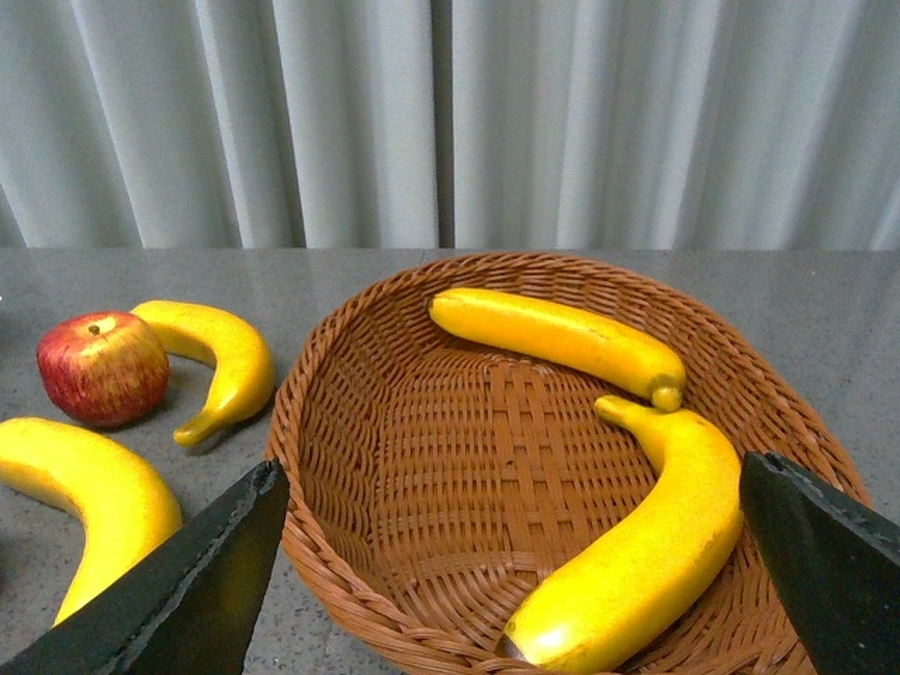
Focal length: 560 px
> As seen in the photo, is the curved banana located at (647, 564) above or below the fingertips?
Below.
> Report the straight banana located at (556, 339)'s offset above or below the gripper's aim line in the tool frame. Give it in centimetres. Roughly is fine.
Down by 12 cm.
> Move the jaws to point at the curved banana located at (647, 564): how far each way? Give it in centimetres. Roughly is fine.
Right by 7 cm; down by 11 cm.
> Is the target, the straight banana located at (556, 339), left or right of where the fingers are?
Right.
